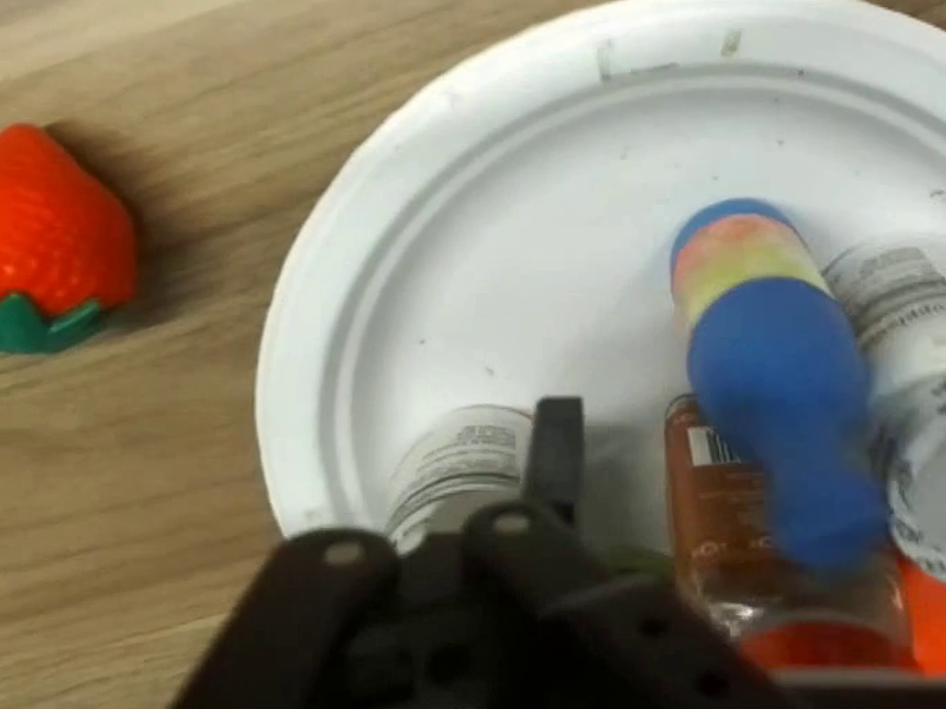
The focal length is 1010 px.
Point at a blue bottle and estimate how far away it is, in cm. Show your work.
Position in the image: (775, 353)
Endpoints: (709, 424), (860, 353)
Apparent size = sqrt((860 - 709)**2 + (424 - 353)**2) = 167 px
Actual size ~ 3.0 cm
Depth = focal length * actual size / apparent size = 1010 * 3.0 / 167 = 18.1 cm
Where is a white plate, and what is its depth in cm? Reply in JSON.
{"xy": [541, 235], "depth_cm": 24.3}
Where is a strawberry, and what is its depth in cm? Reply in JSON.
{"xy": [20, 228], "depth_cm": 20.5}
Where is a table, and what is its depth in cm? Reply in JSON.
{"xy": [40, 525], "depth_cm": 27.7}
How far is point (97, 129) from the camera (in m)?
0.235
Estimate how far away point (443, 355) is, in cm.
25.6
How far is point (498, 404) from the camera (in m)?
0.262
